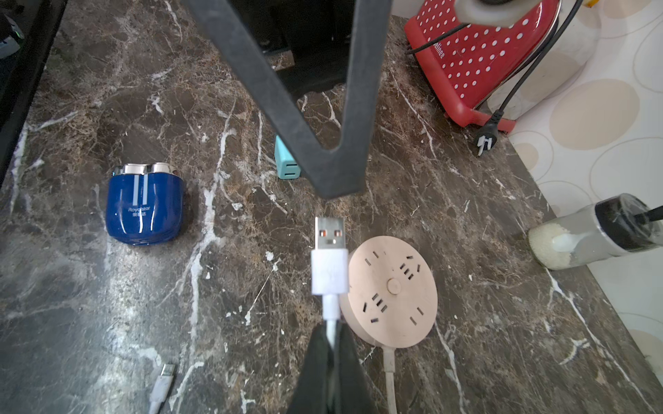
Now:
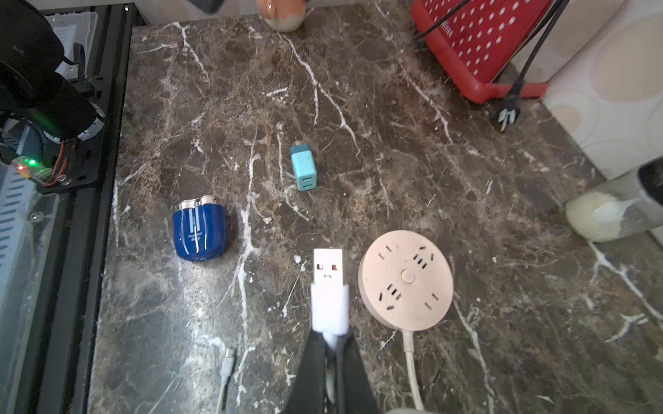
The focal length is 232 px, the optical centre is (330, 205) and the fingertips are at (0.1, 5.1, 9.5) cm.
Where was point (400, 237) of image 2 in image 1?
[387, 243]
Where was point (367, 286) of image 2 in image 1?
[351, 294]
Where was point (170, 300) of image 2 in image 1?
[87, 293]
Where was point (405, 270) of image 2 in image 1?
[391, 280]
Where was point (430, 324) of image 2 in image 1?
[415, 341]
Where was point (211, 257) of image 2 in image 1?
[157, 242]
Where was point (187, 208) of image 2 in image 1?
[133, 173]
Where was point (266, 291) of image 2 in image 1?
[226, 291]
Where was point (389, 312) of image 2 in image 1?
[373, 325]
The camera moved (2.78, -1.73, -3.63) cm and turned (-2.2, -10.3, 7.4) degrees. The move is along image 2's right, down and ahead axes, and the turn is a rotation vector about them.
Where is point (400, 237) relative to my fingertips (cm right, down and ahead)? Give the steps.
Same point in image 1: (387, 243)
Lens distortion: small
Without the rotation = (387, 243) rotated by (2.2, 10.3, -7.4) degrees = (438, 225)
Parallax in x = 438 - 400 = 38 px
Pixels from centre = 438 - 330 = 108 px
Depth = (focal length * move right - pixels from centre * move ahead) / parallax = (232 * 2.78 - 108 * (-3.63)) / 38 = (644.96 - (-392.04)) / 38 = 1037 / 38 = 27.3 cm
Right of the camera ~ 8.3 cm
Down from the camera ~ 3.4 cm
From the fingertips = (right, down, depth) - fingertips = (8.3, 3.4, 27.3) - (0.1, 5.1, 9.5) = (8.2, -1.7, 17.8) cm
If I closed now, would that point be between the fingertips? no
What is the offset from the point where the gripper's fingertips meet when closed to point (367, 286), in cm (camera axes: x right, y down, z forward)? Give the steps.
Same point in image 1: (351, 294)
Lens distortion: small
Without the rotation = (351, 294) rotated by (2.2, 10.3, -7.4) degrees = (405, 281)
Parallax in x = 405 - 367 = 38 px
Pixels from centre = 405 - 330 = 75 px
Depth = (focal length * move right - pixels from centre * move ahead) / parallax = (232 * 2.78 - 75 * (-3.63)) / 38 = (644.96 - (-272.25)) / 38 = 917.21 / 38 = 24.1 cm
Right of the camera ~ 3.9 cm
Down from the camera ~ 7.8 cm
From the fingertips = (right, down, depth) - fingertips = (3.9, 7.8, 24.1) - (0.1, 5.1, 9.5) = (3.8, 2.7, 14.6) cm
If I closed now, would that point be between the fingertips? no
